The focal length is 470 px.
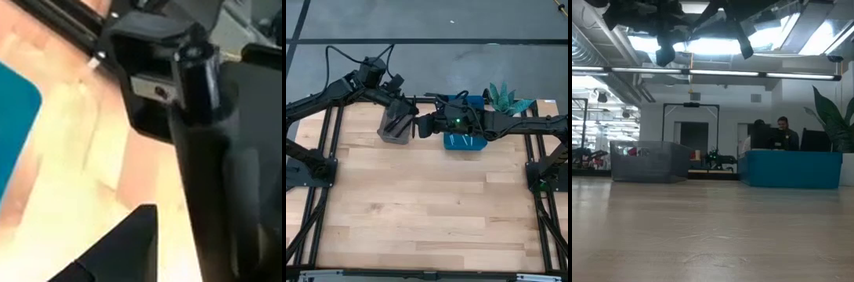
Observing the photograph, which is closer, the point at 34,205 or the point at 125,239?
the point at 125,239

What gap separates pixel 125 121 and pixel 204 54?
1.851 ft

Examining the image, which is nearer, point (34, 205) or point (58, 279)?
point (58, 279)

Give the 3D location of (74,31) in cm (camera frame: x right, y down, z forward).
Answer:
(-9.0, -15.0, 64.8)

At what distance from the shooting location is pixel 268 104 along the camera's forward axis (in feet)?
0.468

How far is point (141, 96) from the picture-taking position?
208 mm

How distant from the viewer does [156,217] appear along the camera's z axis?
0.318 feet

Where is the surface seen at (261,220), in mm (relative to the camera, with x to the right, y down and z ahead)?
(23, 15, 89)

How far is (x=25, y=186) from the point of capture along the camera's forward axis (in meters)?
0.472

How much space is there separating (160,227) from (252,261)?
1.580 feet

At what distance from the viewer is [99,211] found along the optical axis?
1.695 feet

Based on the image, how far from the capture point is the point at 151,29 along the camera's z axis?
0.582 feet

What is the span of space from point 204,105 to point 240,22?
0.936 m

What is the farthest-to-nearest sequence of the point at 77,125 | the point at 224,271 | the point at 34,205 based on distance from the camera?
the point at 77,125, the point at 34,205, the point at 224,271

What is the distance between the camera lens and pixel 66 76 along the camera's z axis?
1.982 feet

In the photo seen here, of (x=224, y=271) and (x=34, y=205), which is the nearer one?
(x=224, y=271)

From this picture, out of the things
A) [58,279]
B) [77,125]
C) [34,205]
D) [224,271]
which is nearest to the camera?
[58,279]

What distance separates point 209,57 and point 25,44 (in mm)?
551

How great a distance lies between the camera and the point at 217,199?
8.1 cm

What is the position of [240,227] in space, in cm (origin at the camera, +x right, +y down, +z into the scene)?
(1.8, 1.6, 8.5)

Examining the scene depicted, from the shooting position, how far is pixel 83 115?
58.5 centimetres

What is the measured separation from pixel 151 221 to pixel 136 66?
4.51 inches

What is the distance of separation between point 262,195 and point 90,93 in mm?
503
